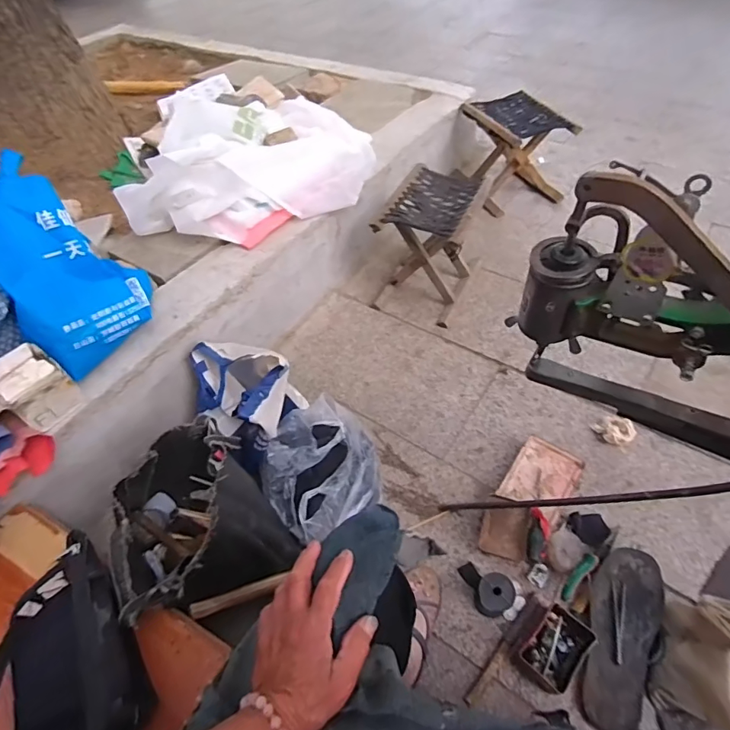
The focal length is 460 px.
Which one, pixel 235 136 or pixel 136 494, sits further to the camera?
pixel 235 136

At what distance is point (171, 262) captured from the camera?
42.47 inches

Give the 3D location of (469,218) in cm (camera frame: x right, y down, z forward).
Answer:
(24.1, -33.9, 106.0)

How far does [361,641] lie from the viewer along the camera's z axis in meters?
0.41

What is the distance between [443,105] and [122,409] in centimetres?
137.7

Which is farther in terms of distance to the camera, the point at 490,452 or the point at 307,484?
the point at 490,452

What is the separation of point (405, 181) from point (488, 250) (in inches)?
19.48

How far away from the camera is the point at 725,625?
2.190 ft

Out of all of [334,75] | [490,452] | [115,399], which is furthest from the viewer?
[334,75]

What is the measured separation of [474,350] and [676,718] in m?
0.77

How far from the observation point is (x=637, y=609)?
76.4 cm

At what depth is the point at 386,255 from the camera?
1392 millimetres

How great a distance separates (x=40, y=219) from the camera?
774 millimetres

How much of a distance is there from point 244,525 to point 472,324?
31.08 inches

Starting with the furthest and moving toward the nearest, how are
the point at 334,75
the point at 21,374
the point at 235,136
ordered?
1. the point at 334,75
2. the point at 235,136
3. the point at 21,374

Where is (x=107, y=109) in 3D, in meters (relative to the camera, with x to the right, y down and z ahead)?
(-0.838, -0.833, 1.493)

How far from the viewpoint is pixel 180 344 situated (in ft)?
3.26

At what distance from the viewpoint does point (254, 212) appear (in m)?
1.12

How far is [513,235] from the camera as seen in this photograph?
157.8 centimetres

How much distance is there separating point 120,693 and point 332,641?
0.36 m

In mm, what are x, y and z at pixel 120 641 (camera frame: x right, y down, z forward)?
(-326, 368, 609)

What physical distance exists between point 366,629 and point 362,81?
1.84m

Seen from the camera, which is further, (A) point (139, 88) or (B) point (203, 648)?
(A) point (139, 88)
